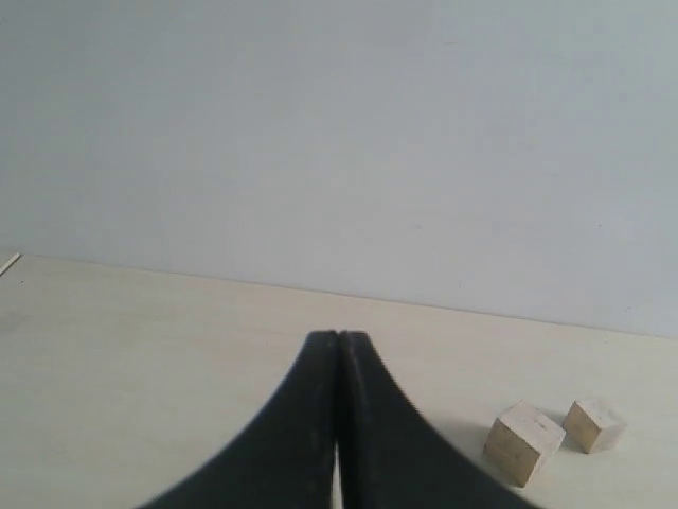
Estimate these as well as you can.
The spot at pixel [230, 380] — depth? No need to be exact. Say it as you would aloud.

Fifty-seven centimetres

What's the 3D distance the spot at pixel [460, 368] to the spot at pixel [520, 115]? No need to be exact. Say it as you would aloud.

Thirty-one centimetres

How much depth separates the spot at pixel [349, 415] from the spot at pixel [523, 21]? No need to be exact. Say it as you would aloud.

Forty-eight centimetres

